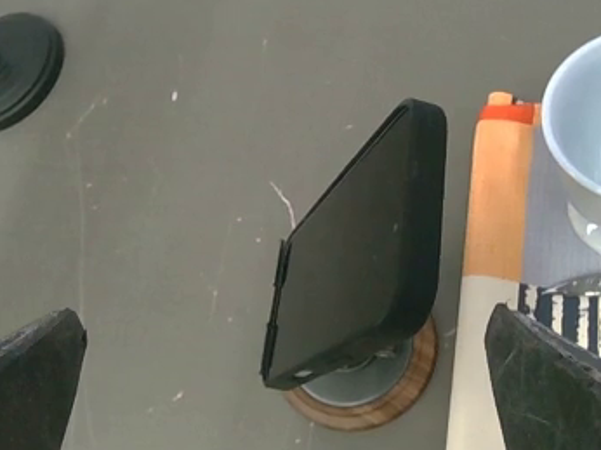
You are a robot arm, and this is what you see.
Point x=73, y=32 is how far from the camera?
57.1cm
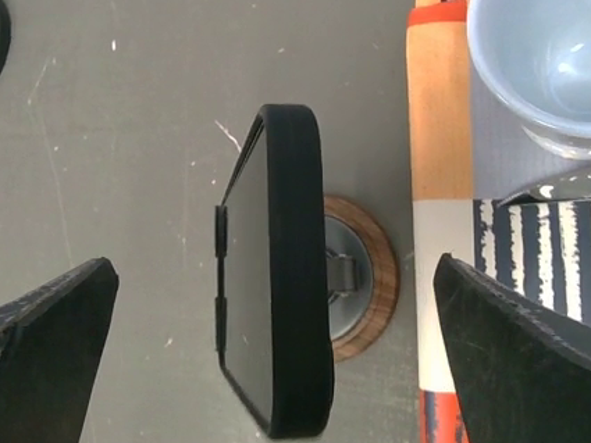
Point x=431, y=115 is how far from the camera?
27.6cm
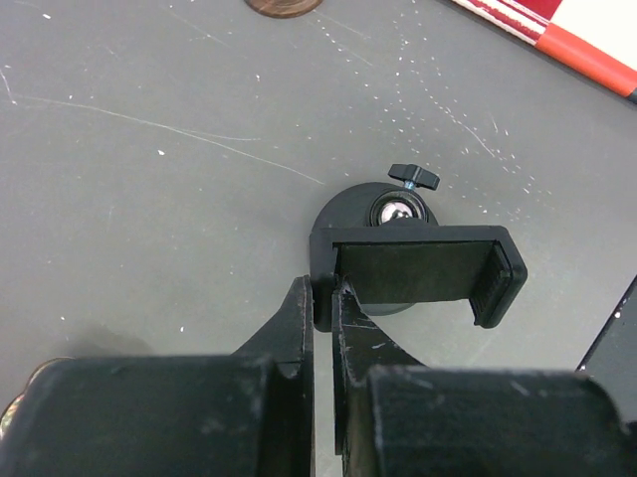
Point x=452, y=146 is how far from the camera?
34.6cm
